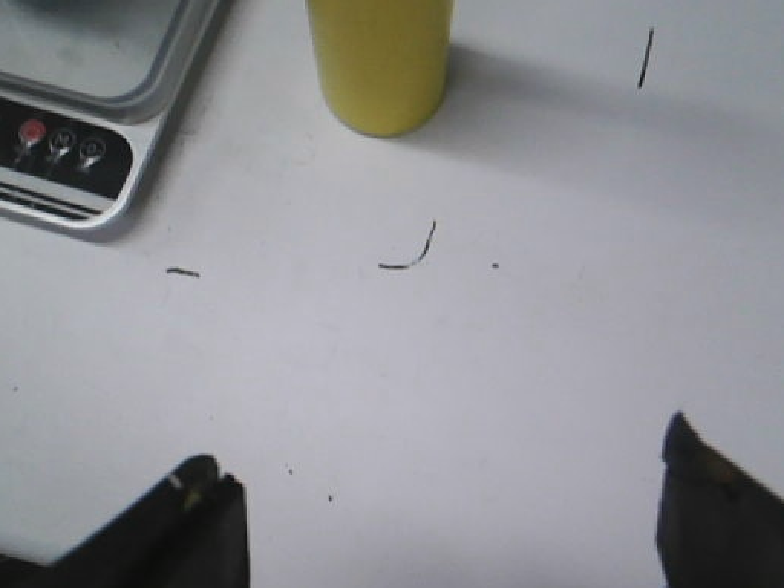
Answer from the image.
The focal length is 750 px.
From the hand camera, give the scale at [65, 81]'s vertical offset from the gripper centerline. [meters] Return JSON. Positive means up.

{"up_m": 0.042}

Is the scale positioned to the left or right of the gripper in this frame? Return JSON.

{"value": "left"}

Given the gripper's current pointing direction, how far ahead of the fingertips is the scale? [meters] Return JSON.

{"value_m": 0.252}

